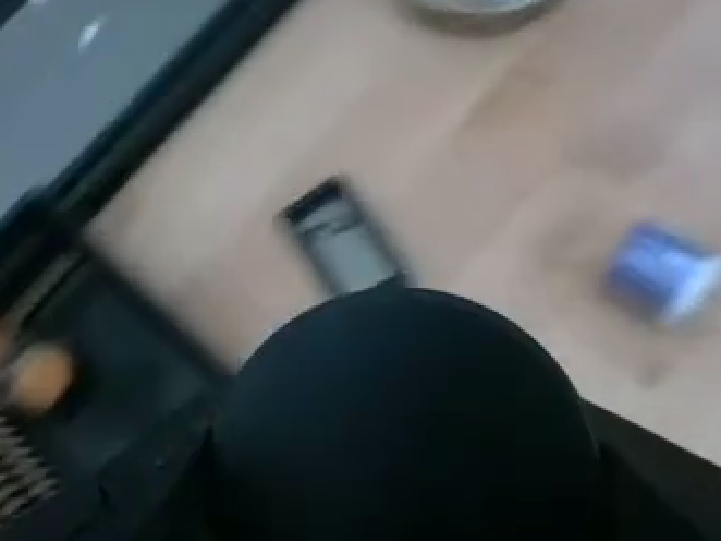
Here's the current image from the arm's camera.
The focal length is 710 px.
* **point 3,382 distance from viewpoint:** 12 inches
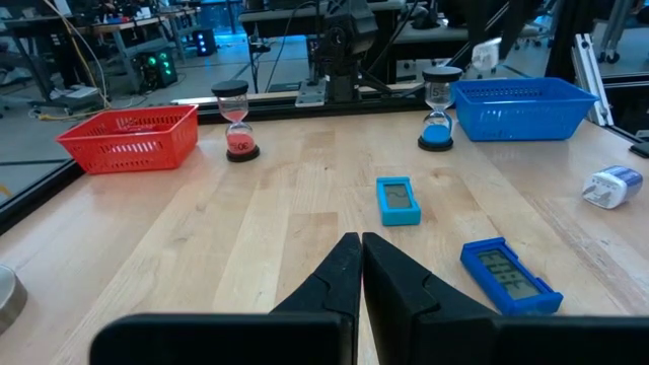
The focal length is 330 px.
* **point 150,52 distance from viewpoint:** 144 inches
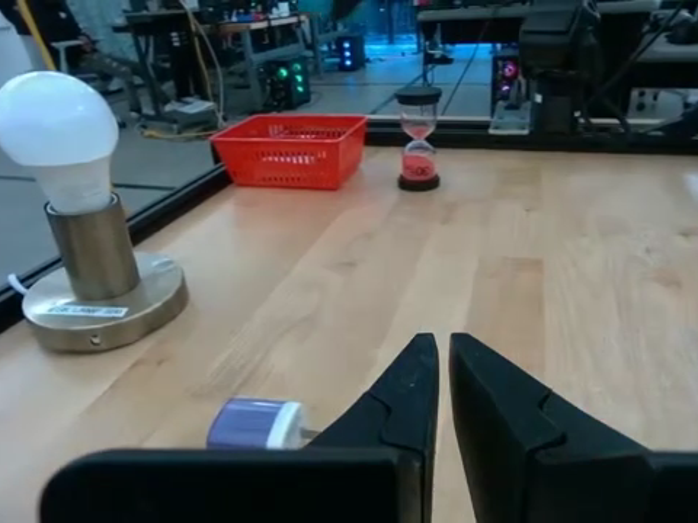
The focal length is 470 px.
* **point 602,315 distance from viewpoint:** 11 inches
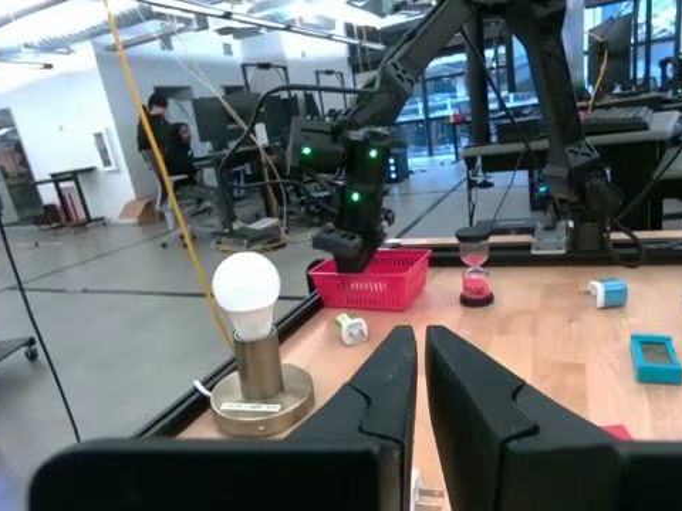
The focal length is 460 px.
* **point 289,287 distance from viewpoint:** 128 inches
